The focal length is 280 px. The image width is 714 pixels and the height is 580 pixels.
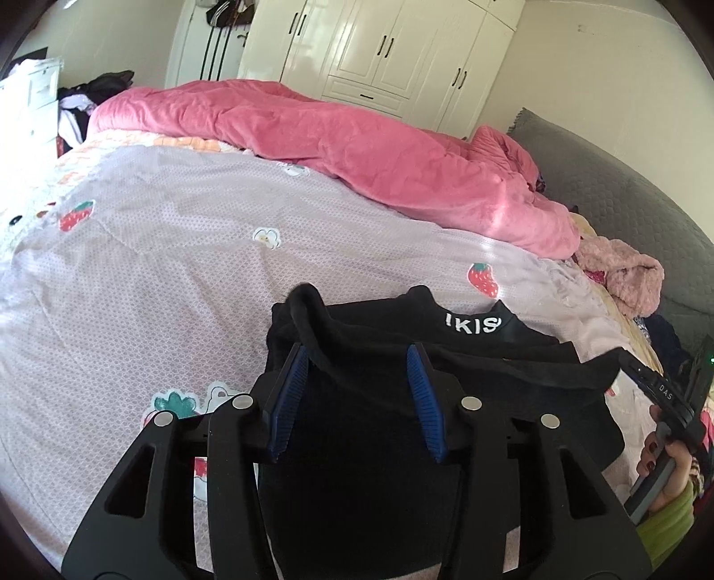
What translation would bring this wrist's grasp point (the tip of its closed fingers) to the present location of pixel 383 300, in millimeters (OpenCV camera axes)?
(26, -18, 137)

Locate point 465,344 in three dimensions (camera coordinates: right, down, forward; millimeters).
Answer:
(117, 65, 275)

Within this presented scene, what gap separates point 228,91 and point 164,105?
0.649 ft

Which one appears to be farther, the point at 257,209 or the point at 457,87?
the point at 457,87

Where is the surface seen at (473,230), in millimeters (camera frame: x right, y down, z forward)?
(221, -101, 483)

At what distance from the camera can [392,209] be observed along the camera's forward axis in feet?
1.508

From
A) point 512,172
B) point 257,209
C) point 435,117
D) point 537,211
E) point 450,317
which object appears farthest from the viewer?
point 435,117

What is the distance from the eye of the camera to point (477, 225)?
474 mm

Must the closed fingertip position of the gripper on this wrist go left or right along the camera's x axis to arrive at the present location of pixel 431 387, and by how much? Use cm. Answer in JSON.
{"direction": "right", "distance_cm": 2.6}

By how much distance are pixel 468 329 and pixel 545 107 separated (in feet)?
8.503

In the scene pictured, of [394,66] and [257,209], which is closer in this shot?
[257,209]

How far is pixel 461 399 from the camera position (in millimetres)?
77

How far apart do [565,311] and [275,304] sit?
518 millimetres

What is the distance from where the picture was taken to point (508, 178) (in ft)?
2.448

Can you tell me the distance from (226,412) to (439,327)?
0.242 meters

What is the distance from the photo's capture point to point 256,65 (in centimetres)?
169.5

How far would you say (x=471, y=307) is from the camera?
0.336 meters

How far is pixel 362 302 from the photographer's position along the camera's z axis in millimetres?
261

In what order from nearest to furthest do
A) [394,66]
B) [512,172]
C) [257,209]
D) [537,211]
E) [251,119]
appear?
[257,209]
[251,119]
[537,211]
[512,172]
[394,66]

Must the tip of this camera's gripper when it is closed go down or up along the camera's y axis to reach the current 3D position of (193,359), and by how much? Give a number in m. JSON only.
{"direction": "down", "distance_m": 0.021}

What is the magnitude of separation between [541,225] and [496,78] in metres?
2.722

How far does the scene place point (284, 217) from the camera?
334mm

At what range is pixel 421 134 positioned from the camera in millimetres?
485

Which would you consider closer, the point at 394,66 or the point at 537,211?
the point at 537,211

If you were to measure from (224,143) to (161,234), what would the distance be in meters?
0.350

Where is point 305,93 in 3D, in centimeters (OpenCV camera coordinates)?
(-45.5, -169.7, 199.3)

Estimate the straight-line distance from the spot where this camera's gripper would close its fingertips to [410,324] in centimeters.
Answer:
13.9
